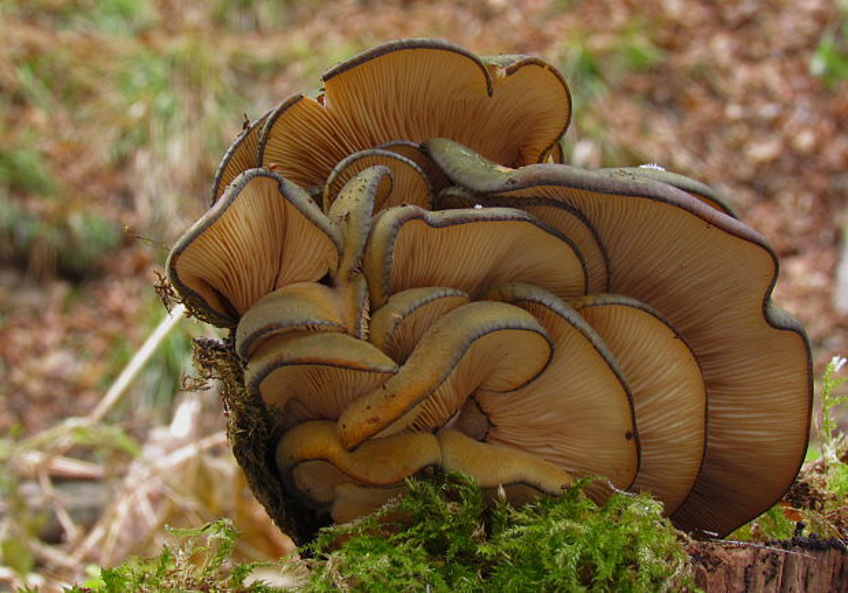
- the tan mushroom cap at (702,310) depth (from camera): 0.306 metres.
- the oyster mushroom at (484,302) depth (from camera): 0.288 metres.
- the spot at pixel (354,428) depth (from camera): 0.281 metres.
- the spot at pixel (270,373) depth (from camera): 0.281 metres.
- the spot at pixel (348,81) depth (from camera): 0.314 metres.
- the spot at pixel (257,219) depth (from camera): 0.289 metres.
